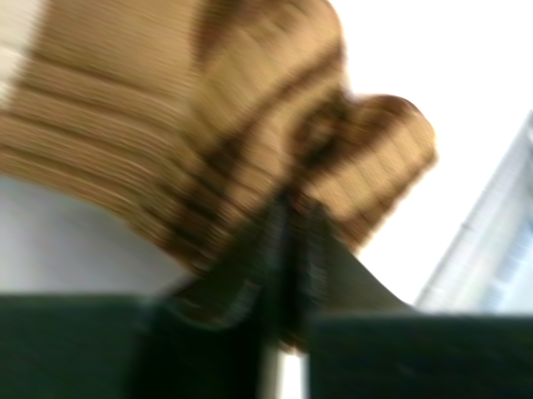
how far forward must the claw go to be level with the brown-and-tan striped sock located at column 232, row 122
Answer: ~0.5 cm
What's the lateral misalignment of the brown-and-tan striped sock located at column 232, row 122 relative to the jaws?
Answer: 1.6 cm left
